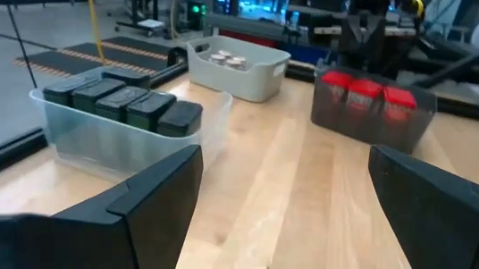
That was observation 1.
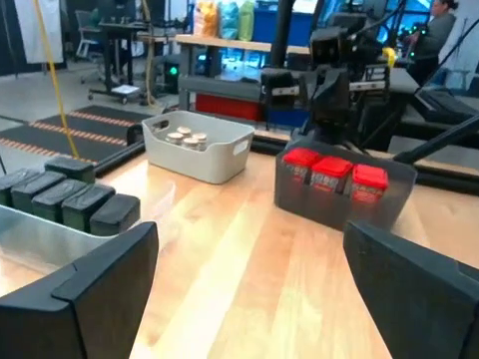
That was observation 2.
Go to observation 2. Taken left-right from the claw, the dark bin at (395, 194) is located 24cm to the right.
